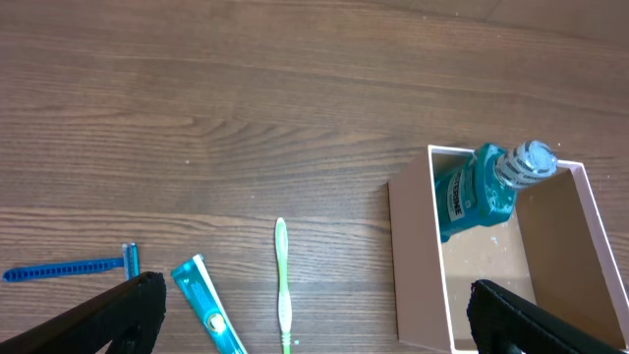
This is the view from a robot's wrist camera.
[INFO] gripper aim correction toward the toothbrush at (285,310): left: 30 mm, then down: 191 mm
[INFO] fingertips to the blue razor at (90,265) along approach axis: 170 mm
[INFO] forward gripper travel left to the bottle at (477,188): 181 mm
[INFO] end effector to the toothbrush at (285,310) axial: 161 mm
[INFO] the green packet at (191,276) distance along gripper axis: 172 mm
[INFO] required lateral move for the blue razor at (90,265): left
